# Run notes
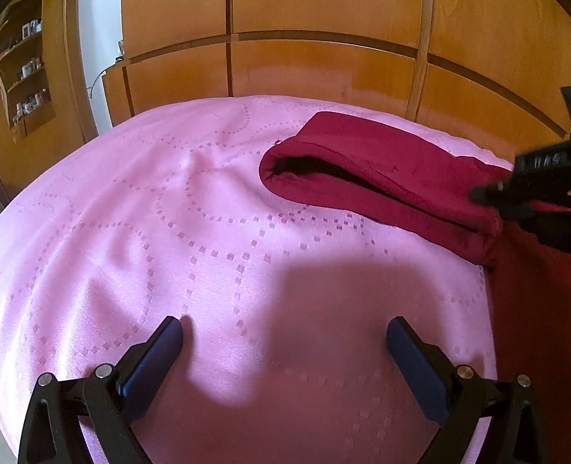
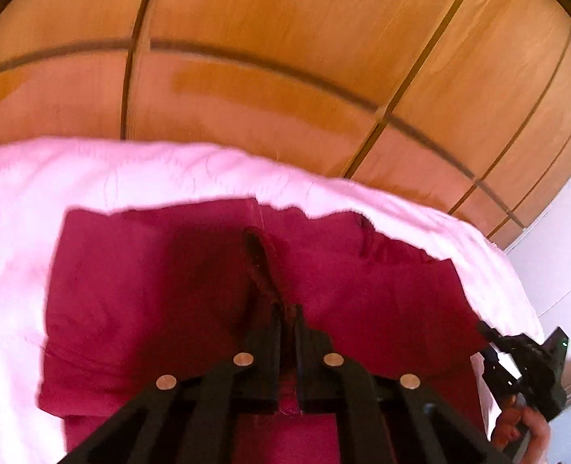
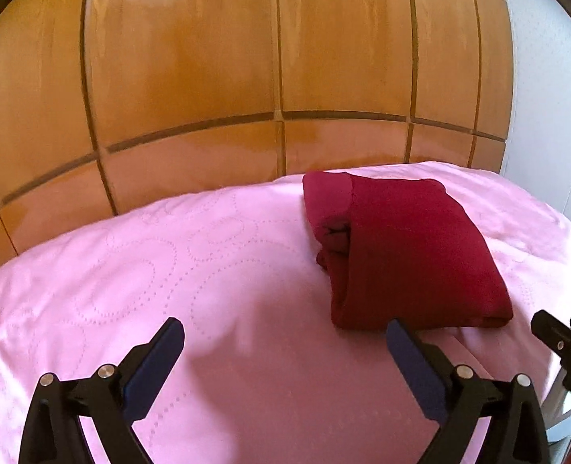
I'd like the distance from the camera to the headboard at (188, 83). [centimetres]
~37.0 cm
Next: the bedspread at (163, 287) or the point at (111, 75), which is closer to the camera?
the bedspread at (163, 287)
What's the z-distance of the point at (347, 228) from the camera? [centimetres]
~22.8 cm
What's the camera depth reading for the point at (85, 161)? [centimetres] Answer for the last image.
~36.2 cm
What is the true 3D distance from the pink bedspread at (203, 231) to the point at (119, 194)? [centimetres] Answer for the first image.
~9.4 cm
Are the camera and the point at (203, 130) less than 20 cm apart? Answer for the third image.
nope
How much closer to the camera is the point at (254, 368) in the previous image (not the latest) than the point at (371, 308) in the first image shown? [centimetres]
4.4 cm
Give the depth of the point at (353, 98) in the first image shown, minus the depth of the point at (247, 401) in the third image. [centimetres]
26.6 cm
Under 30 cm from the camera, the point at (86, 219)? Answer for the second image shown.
yep
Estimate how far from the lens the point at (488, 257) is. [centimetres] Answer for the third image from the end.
~12.9 cm
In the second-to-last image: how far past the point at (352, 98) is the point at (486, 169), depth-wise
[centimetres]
~13.2 cm
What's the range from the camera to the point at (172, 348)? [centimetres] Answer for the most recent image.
~9.0 cm
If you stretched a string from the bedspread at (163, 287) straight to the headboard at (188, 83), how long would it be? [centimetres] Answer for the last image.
~36.4 cm
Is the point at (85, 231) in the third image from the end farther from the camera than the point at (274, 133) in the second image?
nope
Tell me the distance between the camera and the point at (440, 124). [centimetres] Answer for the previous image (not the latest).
~37.5 cm
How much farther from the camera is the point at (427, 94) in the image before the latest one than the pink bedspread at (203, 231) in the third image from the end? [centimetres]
18.6 cm
